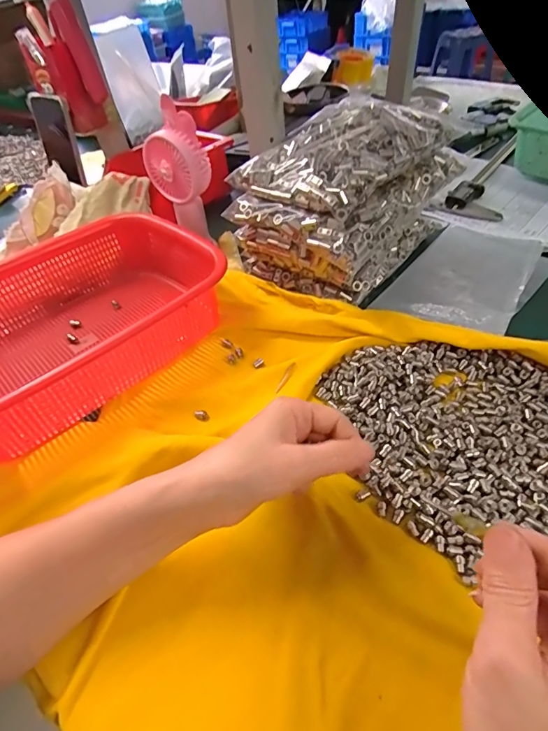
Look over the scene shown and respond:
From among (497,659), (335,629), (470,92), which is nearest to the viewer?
(497,659)

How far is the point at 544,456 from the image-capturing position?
305 mm

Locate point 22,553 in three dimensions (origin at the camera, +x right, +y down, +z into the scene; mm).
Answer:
(-138, 102, 224)

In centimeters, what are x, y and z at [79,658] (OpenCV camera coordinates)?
(-11.3, 17.0, 23.9)

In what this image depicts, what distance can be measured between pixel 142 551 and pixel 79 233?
1.211 feet

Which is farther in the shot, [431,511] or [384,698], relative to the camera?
[431,511]

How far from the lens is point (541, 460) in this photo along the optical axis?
0.30 meters

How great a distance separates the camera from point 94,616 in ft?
0.82

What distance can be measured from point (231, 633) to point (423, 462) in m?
0.17

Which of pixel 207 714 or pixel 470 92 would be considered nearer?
pixel 207 714

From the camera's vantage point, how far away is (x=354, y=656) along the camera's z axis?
0.761 feet

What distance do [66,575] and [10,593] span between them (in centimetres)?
2.9

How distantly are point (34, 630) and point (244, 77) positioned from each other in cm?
48.5

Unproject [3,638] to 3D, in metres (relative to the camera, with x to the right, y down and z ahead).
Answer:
(-0.143, 0.145, 0.218)

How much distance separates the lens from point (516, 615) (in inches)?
6.25

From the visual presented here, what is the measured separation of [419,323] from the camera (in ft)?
1.28

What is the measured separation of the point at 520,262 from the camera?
46.7cm

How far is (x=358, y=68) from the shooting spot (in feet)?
2.91

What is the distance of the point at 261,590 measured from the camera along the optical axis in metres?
0.26

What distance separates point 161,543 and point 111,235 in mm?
371

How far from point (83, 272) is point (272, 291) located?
0.741 ft

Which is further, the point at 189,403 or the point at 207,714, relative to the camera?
the point at 189,403

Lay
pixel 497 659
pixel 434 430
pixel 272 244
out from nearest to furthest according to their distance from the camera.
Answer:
pixel 497 659
pixel 434 430
pixel 272 244
